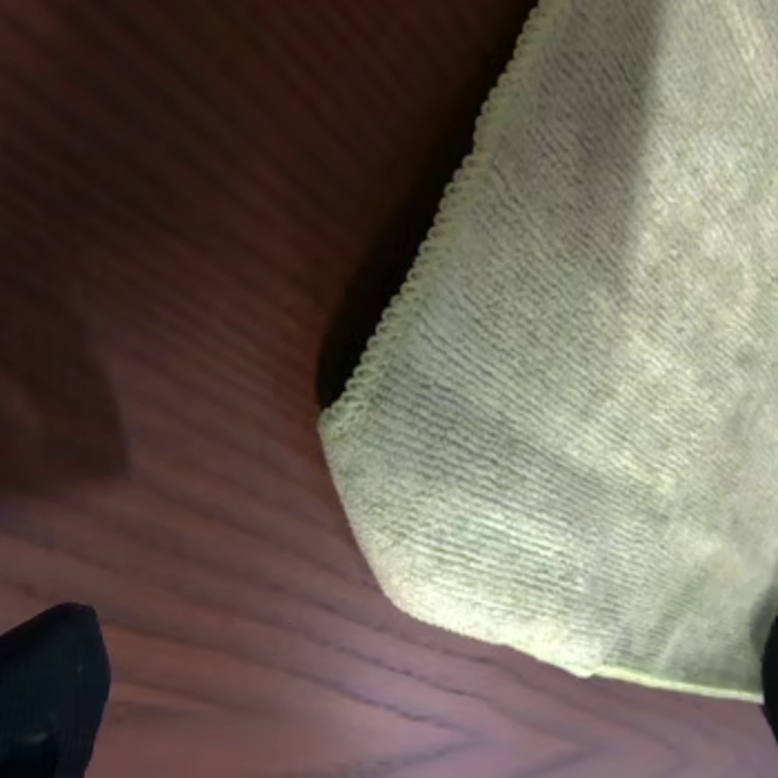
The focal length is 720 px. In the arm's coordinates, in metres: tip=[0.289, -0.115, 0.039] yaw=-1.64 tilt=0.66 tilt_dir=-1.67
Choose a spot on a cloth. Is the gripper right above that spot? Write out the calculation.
Cloth: pixel (767, 163)
Where the gripper would land: (244, 461)
Offset right in the image ≈ 0.149 m
Offset up in the image ≈ 0.039 m
Image right, in the arm's axes = (cos(yaw), sin(yaw)) = (cos(-1.64), sin(-1.64)) = (-0.069, -0.998)
Image up, in the arm's axes = (-sin(yaw), cos(yaw)) = (0.998, -0.069)
Move = offset right × image right + offset up × image up = 0.149 × (-0.069, -0.998) + 0.039 × (0.998, -0.069) = (0.029, -0.151) m
Goal = tip + move = (0.289, -0.115) + (0.029, -0.151) = (0.318, -0.266) m
Distance to move = √(0.029² + (-0.151)²) = 0.154 m
Lined up (within 0.02 m)? 0.154 ≥ 0.02, so no
